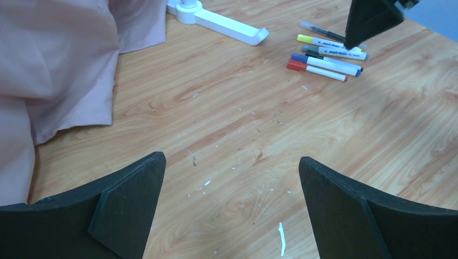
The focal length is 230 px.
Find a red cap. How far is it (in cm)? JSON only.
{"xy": [296, 66], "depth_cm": 40.7}
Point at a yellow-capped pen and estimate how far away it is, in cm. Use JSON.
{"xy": [305, 39], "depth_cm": 45.6}
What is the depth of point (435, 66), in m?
0.43
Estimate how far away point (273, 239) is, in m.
0.25
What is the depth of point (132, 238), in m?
0.10
